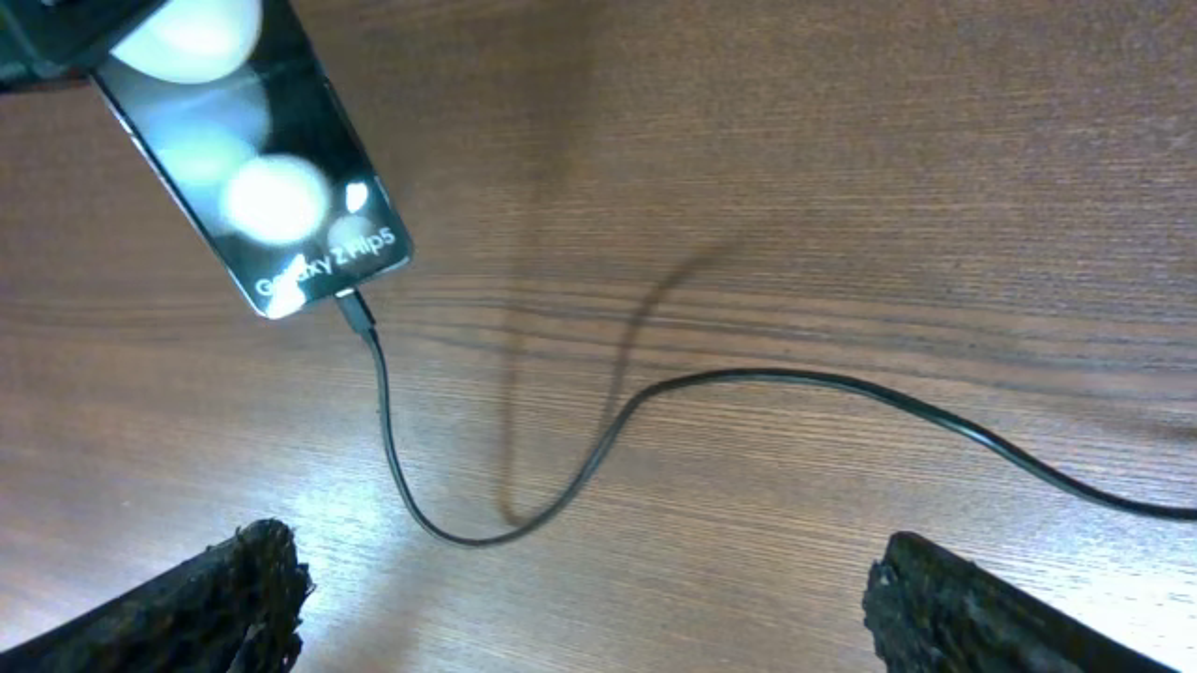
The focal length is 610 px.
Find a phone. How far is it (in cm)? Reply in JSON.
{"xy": [214, 83], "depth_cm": 20.8}
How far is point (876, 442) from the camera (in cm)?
24.8
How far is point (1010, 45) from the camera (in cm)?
21.4
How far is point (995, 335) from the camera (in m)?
0.227
